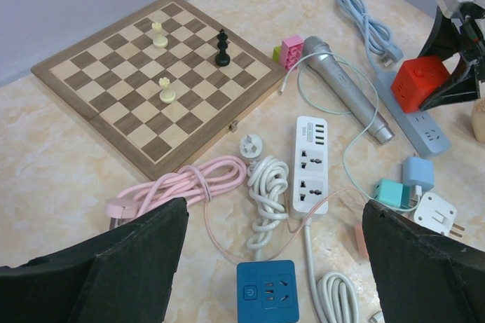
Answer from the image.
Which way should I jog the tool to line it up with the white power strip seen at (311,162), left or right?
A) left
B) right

B

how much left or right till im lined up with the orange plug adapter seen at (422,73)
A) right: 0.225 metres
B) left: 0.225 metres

A

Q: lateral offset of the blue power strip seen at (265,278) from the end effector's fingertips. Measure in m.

left: 0.006 metres

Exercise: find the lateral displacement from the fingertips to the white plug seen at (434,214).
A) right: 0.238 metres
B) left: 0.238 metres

A

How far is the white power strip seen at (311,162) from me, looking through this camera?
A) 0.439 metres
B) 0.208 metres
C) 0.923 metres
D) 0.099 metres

A

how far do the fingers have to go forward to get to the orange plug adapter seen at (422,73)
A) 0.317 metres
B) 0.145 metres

A

